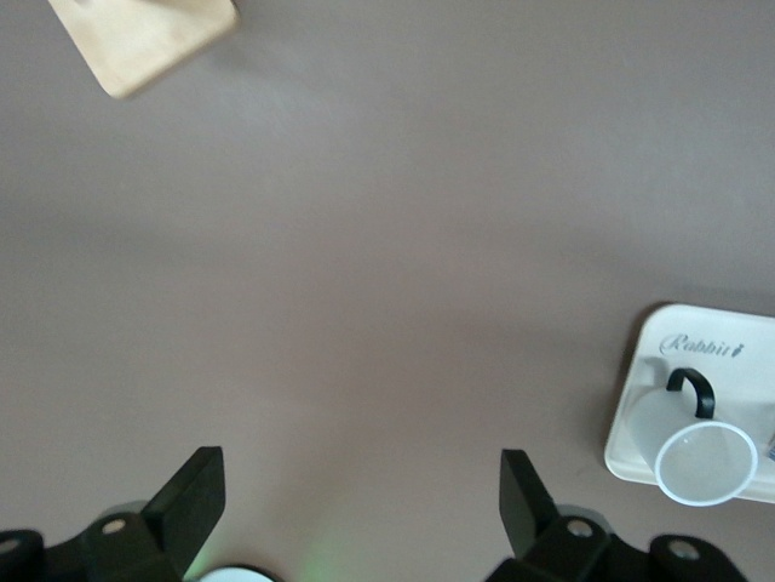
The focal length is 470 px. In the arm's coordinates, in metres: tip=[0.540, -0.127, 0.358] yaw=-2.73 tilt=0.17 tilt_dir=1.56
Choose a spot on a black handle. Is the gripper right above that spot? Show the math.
Black handle: pixel (706, 399)
Spot straight below the gripper: (405, 272)
Error right in the picture ≈ 0.294 m
Error up in the picture ≈ -0.112 m
Picture right, in the arm's axes = (cos(yaw), sin(yaw)) = (cos(-2.73), sin(-2.73)) = (-0.916, -0.400)
Picture up, in the arm's axes = (-sin(yaw), cos(yaw)) = (0.400, -0.916)
Move = error right × picture right + error up × picture up = 0.294 × (-0.916, -0.400) + (-0.112) × (0.400, -0.916) = (-0.314, -0.015) m
Target = tip + move = (0.540, -0.127) + (-0.314, -0.015) = (0.226, -0.142) m
Length of the move = √((-0.314)² + (-0.015)²) = 0.314 m
Lined up (within 0.02 m)? 0.314 ≥ 0.02, so no
